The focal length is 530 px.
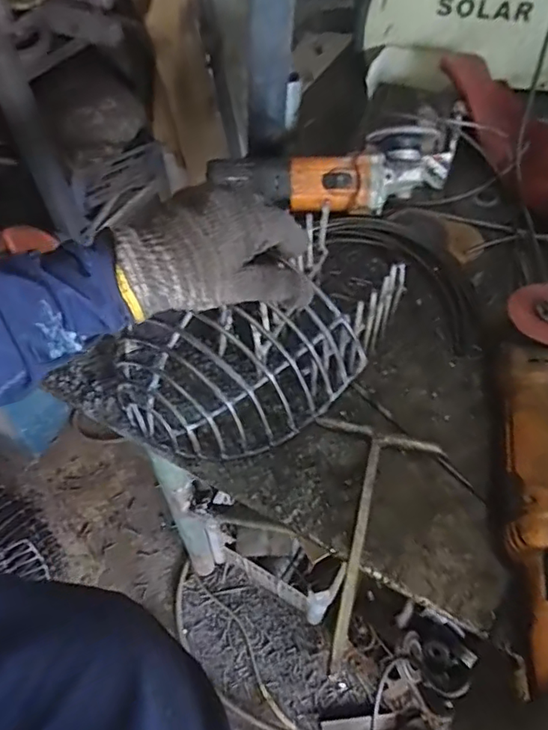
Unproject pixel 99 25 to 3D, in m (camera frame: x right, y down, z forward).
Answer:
(-0.365, -0.714, 1.119)

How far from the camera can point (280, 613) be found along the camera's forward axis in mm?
1231

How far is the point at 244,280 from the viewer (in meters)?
0.415

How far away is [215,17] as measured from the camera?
103.7 centimetres

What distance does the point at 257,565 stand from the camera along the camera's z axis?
3.790 feet

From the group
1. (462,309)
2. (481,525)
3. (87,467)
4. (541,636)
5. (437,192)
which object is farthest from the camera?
(87,467)

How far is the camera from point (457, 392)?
0.551 m

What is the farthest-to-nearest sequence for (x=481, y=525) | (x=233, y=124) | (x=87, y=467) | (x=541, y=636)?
(x=87, y=467), (x=233, y=124), (x=481, y=525), (x=541, y=636)

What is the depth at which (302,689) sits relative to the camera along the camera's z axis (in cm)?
115.1

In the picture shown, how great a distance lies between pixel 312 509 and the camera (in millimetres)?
476

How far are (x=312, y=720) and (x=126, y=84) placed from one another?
1.514m

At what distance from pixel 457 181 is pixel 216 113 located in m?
0.761

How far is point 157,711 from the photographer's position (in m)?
0.292

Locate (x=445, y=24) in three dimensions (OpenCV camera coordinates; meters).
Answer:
(0.241, -0.478, 0.748)

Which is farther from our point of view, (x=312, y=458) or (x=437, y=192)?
(x=437, y=192)

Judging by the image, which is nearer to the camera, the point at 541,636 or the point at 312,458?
the point at 541,636

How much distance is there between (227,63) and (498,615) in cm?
114.2

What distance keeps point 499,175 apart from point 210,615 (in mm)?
1081

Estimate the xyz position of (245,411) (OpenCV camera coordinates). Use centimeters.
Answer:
(-2.8, 4.7, 53.4)

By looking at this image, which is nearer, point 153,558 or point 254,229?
point 254,229

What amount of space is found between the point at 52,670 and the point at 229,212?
0.309m

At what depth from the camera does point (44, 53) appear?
3.571ft

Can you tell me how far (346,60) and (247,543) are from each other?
0.954 metres
